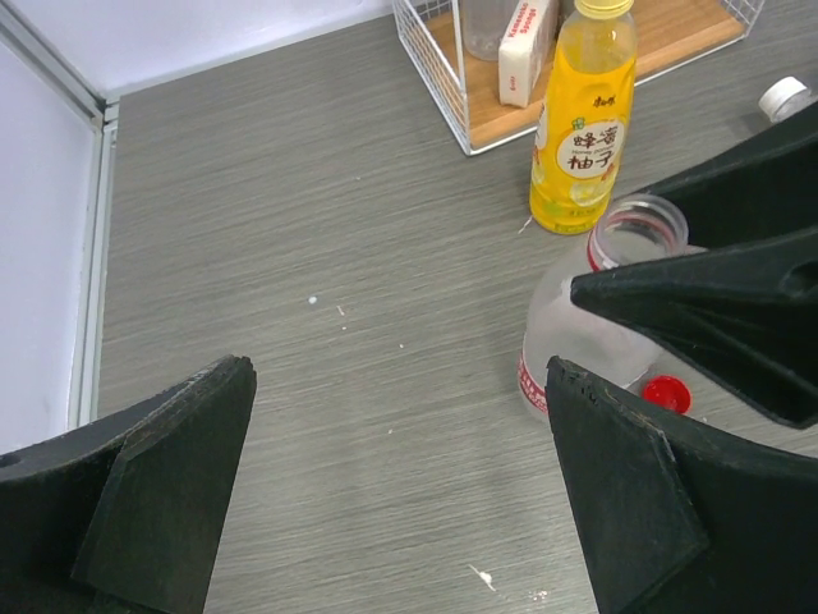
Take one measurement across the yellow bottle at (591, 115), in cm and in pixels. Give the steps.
Real size ≈ 5.6 cm
Opposite edges: (543, 105), (627, 123)
Apparent size = √((627 − 543)² + (123 − 105)²) = 86 px
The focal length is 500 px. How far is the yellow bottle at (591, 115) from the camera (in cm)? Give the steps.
Distance from the camera = focal length × real size ÷ apparent size = 500 × 5.6 ÷ 86 = 32.6 cm
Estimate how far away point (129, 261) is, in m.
0.518
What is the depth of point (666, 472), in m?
0.082
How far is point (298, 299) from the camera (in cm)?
46.6
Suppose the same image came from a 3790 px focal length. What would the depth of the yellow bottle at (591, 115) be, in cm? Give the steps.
Distance from the camera = focal length × real size ÷ apparent size = 3790 × 5.6 ÷ 86 = 246.8 cm
